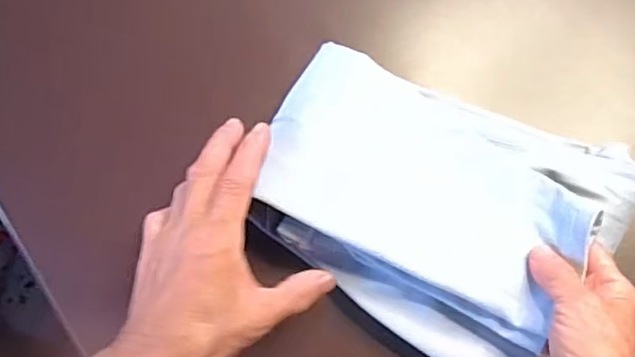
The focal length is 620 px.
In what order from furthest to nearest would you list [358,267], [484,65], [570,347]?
1. [484,65]
2. [358,267]
3. [570,347]

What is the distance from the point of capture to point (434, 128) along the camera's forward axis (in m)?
0.39

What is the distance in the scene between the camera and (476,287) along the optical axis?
368 mm

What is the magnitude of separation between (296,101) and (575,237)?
0.634ft

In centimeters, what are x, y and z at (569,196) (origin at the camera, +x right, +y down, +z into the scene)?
(15.1, 1.1, 35.8)

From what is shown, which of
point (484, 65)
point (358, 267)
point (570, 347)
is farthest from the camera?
point (484, 65)

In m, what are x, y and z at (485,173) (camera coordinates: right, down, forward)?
(0.106, -0.003, 0.381)

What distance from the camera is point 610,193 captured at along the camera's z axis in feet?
1.24

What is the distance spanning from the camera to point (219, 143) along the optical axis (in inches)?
15.12

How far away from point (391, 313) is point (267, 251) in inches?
3.43

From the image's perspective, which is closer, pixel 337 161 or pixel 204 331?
pixel 204 331

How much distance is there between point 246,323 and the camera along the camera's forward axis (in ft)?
1.12

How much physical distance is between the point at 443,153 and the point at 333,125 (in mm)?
72

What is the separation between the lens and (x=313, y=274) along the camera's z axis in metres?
0.36

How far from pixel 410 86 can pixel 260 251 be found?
5.68 inches

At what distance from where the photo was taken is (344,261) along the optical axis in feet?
1.25

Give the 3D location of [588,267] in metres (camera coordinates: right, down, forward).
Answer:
(0.158, 0.052, 0.348)

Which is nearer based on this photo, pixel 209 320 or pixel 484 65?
pixel 209 320

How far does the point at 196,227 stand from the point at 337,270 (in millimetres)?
89

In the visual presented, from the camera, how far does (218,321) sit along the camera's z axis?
335 mm

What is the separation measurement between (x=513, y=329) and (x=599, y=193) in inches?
4.07

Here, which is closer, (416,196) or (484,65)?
(416,196)

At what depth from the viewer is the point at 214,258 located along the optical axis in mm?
340
